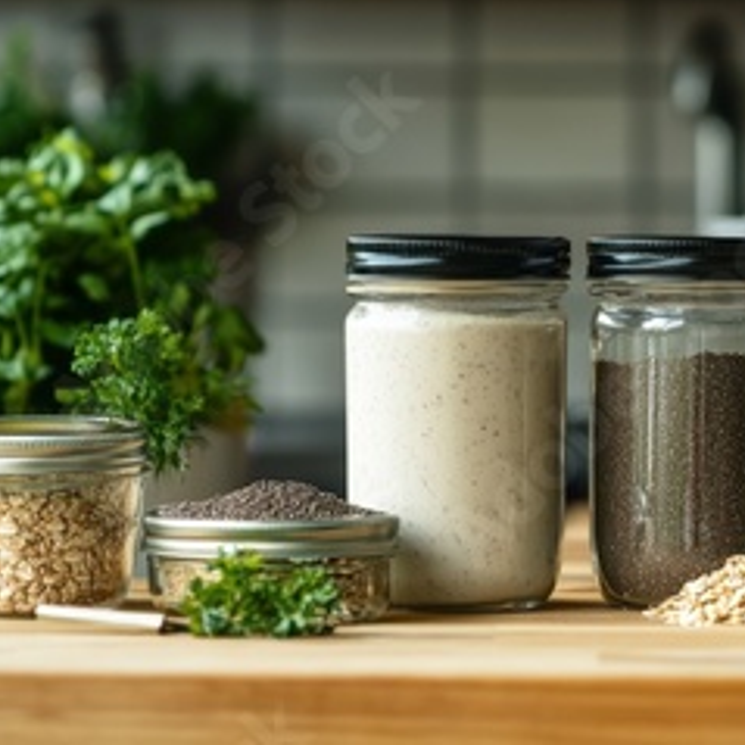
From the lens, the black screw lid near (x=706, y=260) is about 1.47 m away.
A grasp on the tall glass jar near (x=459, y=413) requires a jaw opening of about 0.08 m.
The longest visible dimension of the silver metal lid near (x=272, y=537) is 0.09 m.
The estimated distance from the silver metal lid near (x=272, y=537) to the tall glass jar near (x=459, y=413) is 0.09 m.
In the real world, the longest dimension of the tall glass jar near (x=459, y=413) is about 0.14 m.
